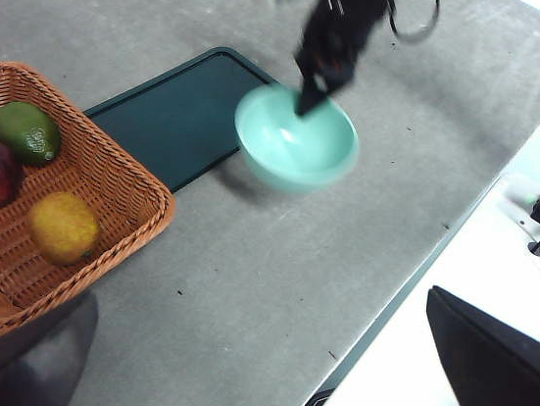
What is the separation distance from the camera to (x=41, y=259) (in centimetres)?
42.7

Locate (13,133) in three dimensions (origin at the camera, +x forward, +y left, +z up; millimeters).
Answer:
(445, 258, 70)

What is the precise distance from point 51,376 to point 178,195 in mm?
410

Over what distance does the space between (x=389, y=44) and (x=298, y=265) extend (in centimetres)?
45.7

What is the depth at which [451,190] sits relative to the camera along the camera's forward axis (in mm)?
567

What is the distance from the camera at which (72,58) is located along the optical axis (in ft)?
2.010

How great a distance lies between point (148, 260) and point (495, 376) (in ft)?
1.306

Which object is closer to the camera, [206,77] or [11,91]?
[11,91]

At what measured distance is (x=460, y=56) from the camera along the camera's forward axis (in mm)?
748

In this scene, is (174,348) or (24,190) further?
(24,190)

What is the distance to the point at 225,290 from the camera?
0.445 meters

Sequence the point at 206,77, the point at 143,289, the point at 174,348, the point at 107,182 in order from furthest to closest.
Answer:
1. the point at 206,77
2. the point at 107,182
3. the point at 143,289
4. the point at 174,348

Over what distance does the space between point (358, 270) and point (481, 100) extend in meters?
0.384

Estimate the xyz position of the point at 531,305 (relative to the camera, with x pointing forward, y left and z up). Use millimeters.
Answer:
(486, -280, -110)

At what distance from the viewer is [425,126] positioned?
634mm

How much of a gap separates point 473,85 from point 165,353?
23.86 inches

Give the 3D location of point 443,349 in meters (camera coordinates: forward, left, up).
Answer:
(0.113, -0.043, -0.036)

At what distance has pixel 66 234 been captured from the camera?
1.306 feet

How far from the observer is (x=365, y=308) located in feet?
1.495

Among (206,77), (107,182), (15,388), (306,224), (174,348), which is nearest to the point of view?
(15,388)

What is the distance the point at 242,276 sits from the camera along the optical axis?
17.98 inches

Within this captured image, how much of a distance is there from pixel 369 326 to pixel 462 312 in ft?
1.177

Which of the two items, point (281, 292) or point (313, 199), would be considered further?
point (313, 199)
